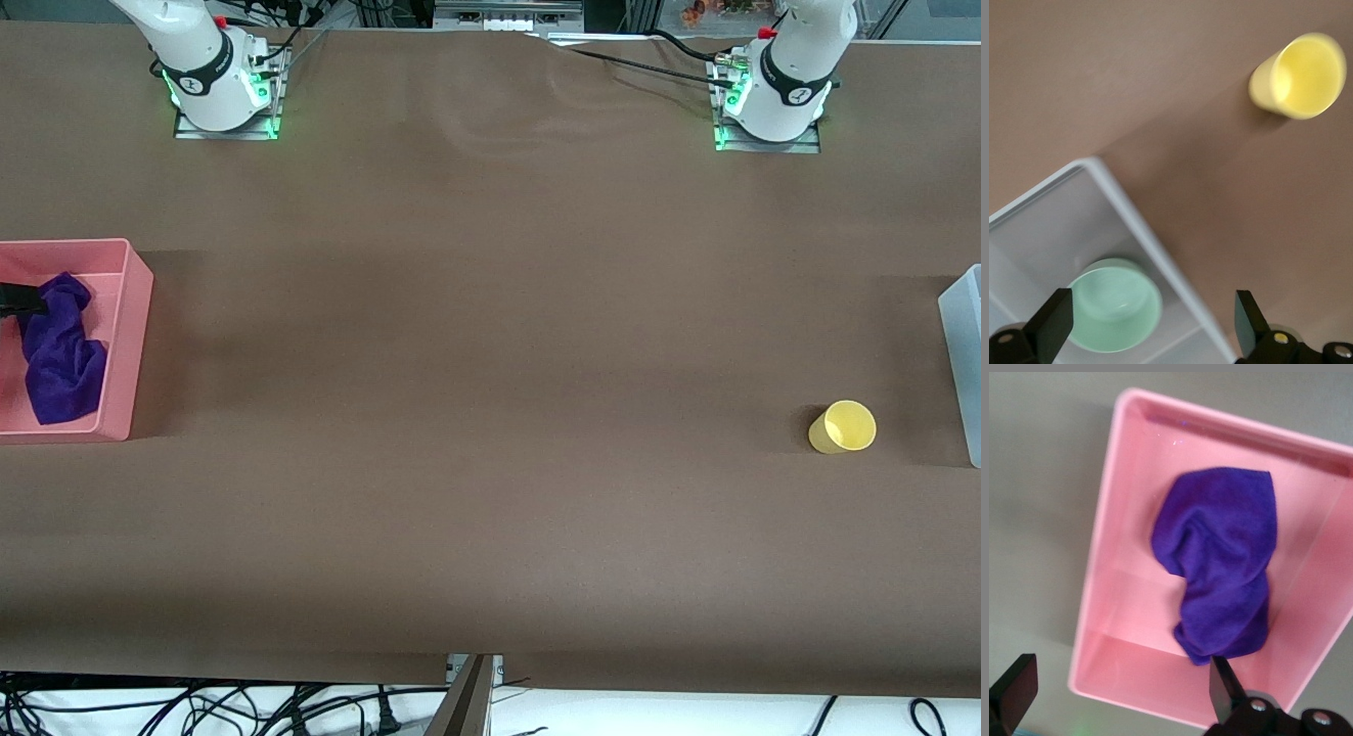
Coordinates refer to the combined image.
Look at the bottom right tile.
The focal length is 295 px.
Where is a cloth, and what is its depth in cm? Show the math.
Location: (1223, 561)
Edge pixels: (1163, 566), (1267, 566)
Apparent size = 1267 - 1163 = 104 px
Actual size: about 12.1 cm
Distance from the camera = focal length * actual size / apparent size = 295 * 12.1 / 104 = 34.3 cm
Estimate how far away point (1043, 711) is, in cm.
51.5
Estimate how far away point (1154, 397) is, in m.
0.21
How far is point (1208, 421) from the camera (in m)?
0.26
